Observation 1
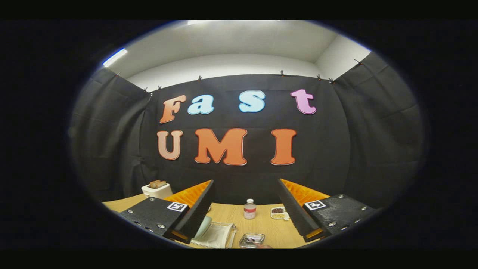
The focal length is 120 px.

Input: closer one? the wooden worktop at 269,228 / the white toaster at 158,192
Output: wooden worktop
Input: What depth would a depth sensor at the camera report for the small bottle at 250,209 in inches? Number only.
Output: 21.5
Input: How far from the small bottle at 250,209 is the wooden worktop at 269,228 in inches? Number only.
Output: 6.7
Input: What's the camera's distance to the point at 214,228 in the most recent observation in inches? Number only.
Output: 18.2
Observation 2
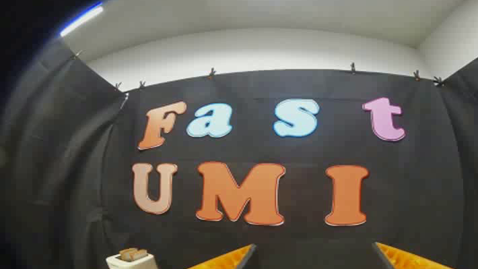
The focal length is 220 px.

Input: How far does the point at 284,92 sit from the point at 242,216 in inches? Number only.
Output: 26.0
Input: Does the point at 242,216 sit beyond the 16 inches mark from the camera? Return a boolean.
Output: true
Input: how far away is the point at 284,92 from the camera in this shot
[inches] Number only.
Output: 40.2
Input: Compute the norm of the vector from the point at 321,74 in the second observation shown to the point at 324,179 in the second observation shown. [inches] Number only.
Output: 23.7
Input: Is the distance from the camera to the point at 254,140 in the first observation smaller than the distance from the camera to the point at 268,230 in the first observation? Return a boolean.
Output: false
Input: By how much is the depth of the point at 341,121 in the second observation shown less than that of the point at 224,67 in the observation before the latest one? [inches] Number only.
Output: 34.5
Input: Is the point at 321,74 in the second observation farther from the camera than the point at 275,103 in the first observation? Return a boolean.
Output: true
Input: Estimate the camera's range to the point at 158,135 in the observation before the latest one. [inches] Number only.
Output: 37.2
